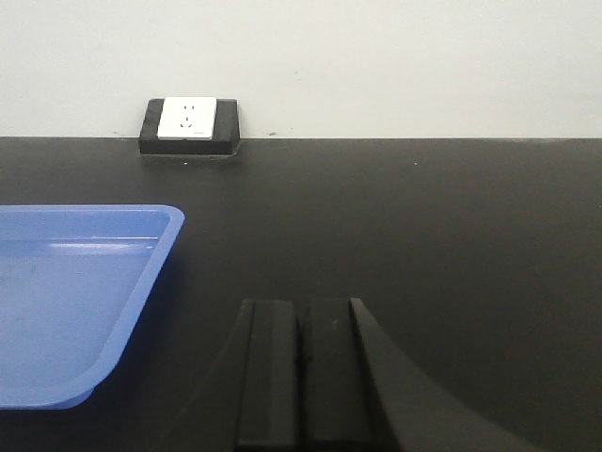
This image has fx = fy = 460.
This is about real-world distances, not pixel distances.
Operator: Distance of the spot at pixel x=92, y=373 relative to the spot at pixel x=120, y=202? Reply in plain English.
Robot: roughly 322 mm
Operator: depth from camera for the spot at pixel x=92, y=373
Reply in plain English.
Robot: It's about 285 mm away.
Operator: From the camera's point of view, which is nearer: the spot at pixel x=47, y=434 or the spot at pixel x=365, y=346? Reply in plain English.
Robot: The spot at pixel x=365, y=346 sits closer.
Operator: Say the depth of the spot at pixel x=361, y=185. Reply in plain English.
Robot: Depth: 620 mm.
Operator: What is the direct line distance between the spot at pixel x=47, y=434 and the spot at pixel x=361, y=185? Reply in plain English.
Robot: It's about 445 mm.
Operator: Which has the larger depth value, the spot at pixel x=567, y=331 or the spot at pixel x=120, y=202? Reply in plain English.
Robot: It would be the spot at pixel x=120, y=202.
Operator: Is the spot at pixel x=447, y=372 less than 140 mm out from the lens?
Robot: nope
